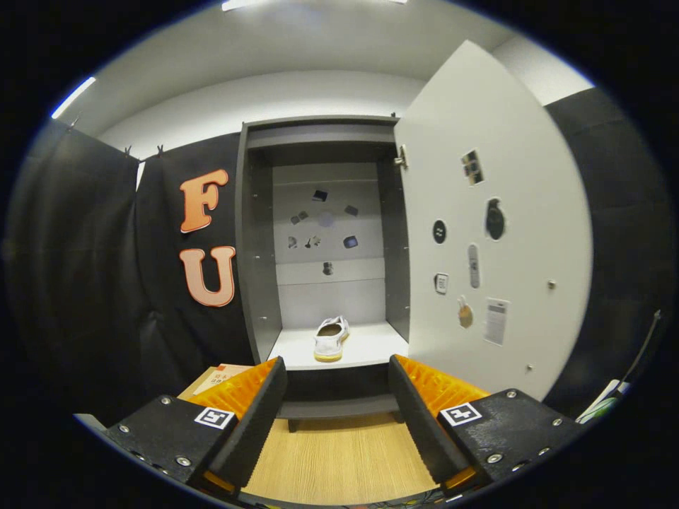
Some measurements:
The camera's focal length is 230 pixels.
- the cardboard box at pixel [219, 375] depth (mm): 618
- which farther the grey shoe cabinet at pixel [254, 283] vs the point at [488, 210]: grey shoe cabinet at pixel [254, 283]
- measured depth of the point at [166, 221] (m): 0.87
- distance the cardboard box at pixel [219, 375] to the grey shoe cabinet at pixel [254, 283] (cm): 50
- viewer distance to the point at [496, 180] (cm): 19
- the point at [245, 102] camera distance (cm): 105
